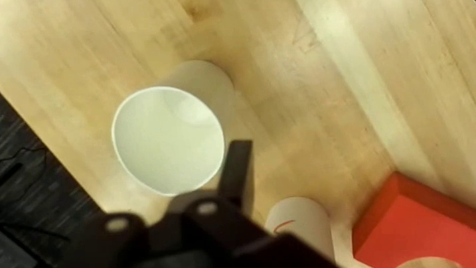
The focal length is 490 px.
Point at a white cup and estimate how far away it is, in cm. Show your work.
Position in the image: (169, 120)
Opposite edges: (154, 86), (211, 178)
Span in the image = √((211 - 154)² + (178 - 86)²) = 108 px
True span ≈ 7.3 cm
Distance from the camera = focal length · true span / span in the image = 490 · 7.3 / 108 = 33.1 cm
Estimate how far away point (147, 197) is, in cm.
44.7
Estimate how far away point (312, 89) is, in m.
0.400
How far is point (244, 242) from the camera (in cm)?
9.9
